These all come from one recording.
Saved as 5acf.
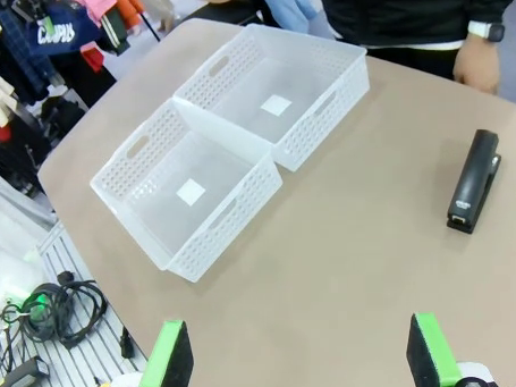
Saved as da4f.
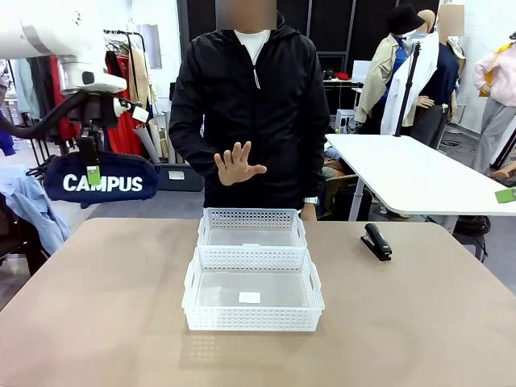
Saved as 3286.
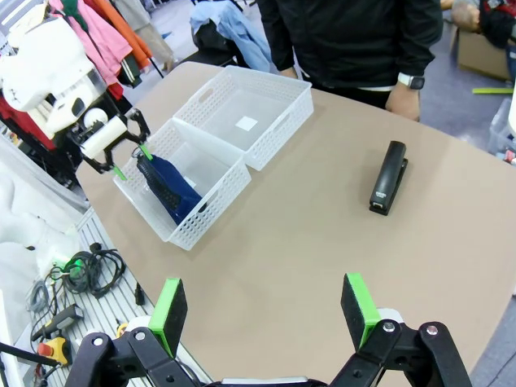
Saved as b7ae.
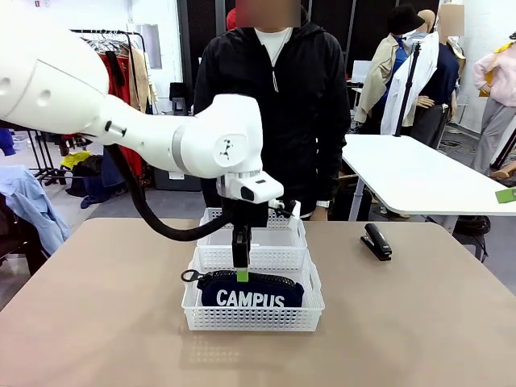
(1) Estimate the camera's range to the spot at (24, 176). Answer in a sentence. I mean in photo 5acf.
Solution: The image puts the spot at (24, 176) at a depth of 232.4 centimeters.
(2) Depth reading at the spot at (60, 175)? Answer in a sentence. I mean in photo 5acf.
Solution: The camera sees the spot at (60, 175) at a depth of 91.8 centimeters.
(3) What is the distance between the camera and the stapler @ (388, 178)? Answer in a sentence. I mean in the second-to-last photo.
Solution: In camera coordinates, the stapler @ (388, 178) has a depth of 43.5 centimeters.
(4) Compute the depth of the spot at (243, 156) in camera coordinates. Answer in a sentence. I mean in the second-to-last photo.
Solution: The spot at (243, 156) lies at roughly 53.8 centimeters from the camera.
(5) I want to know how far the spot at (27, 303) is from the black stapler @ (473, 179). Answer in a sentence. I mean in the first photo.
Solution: Measured point to point, the spot at (27, 303) and the black stapler @ (473, 179) are 94.7 centimeters apart.
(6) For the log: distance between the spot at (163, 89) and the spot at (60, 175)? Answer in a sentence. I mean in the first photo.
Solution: The Euclidean distance from the spot at (163, 89) to the spot at (60, 175) measures 32.3 centimeters.
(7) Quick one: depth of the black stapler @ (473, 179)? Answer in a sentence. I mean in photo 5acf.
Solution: The distance between the lens and the black stapler @ (473, 179) is 41.7 centimeters.
